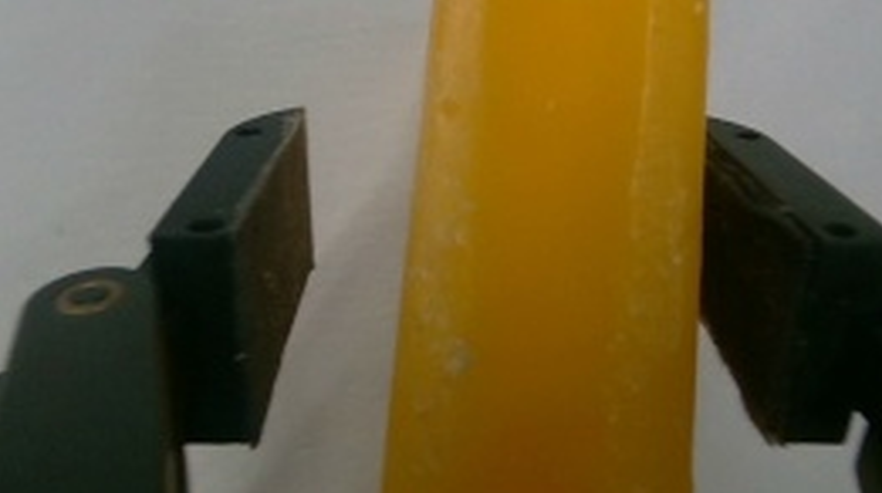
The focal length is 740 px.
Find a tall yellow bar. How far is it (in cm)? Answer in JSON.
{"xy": [539, 427], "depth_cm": 6.9}
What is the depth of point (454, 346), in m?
0.07
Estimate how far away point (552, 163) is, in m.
0.07
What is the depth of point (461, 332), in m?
0.07
